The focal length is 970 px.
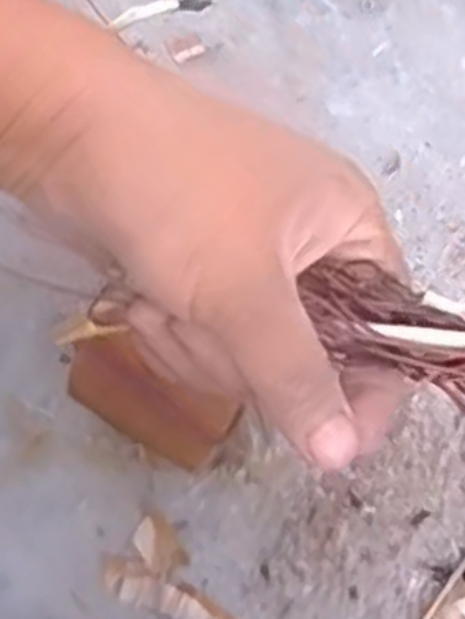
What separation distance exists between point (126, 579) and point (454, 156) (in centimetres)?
38.3

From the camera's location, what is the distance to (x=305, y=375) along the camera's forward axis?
0.251 m

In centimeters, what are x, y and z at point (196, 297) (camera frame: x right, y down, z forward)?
(-0.9, -0.3, 23.7)

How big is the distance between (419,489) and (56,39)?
0.522 metres

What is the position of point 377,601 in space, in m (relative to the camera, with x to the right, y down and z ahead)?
(0.097, 0.193, 0.675)

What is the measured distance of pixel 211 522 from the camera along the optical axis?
677 mm

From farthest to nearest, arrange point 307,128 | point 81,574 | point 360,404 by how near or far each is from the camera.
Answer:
1. point 307,128
2. point 81,574
3. point 360,404

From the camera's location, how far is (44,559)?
0.662m

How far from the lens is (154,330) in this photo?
0.260m

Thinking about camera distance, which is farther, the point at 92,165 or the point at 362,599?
the point at 362,599

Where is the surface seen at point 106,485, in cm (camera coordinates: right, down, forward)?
(-8.4, 11.6, 67.2)

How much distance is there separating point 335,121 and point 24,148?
0.513m

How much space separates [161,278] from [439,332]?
0.258 feet

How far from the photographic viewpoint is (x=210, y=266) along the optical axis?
235mm

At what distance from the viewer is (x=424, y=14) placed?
75.4 cm

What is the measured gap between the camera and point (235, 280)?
23.6cm

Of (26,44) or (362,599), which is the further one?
(362,599)

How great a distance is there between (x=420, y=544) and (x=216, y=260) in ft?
1.629

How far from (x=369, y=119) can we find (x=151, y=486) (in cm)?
31.4

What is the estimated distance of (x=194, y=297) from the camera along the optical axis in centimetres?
23.7

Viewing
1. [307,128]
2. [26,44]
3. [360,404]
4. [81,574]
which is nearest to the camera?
[26,44]

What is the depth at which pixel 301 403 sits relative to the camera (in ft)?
0.835

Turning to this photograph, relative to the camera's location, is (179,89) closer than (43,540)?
Yes
